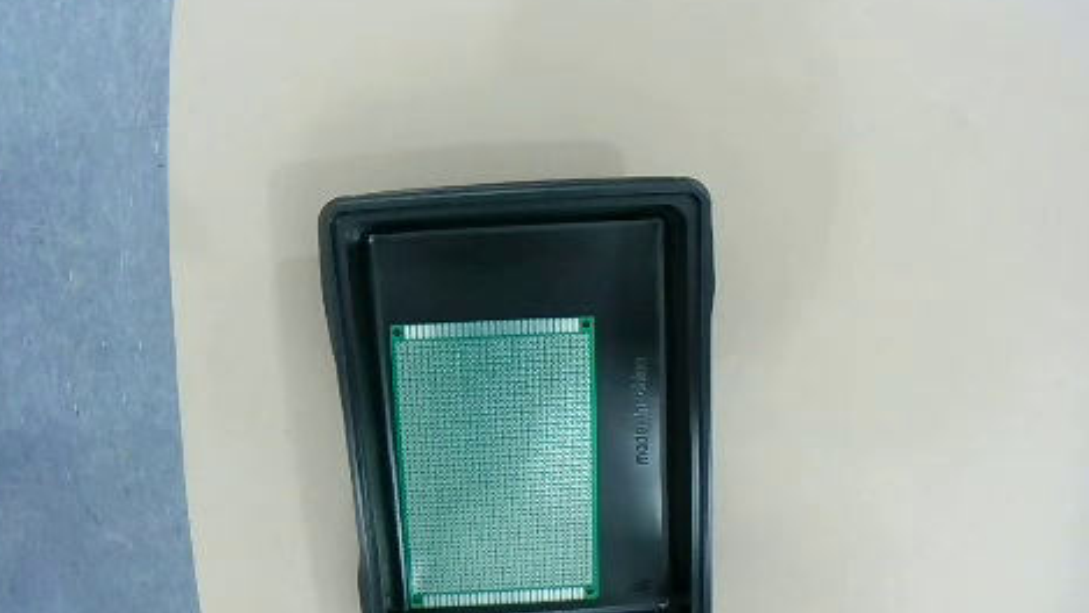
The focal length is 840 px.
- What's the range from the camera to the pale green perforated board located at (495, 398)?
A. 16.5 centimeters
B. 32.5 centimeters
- B
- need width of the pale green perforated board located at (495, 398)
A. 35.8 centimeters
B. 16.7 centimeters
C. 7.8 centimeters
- C
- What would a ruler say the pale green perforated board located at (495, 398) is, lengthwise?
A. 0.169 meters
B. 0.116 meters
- B
